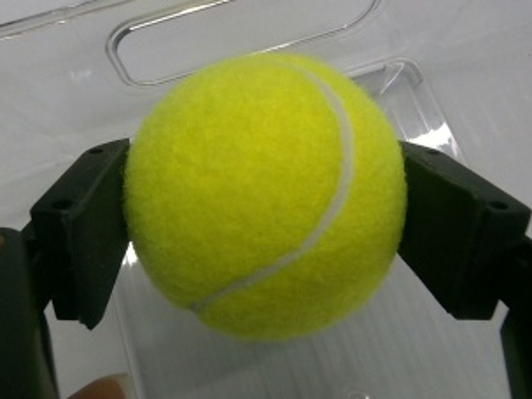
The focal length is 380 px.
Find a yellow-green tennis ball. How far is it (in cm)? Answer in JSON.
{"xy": [266, 188], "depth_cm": 7.7}
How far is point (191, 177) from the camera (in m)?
0.081
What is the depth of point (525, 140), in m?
0.152
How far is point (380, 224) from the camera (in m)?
0.084
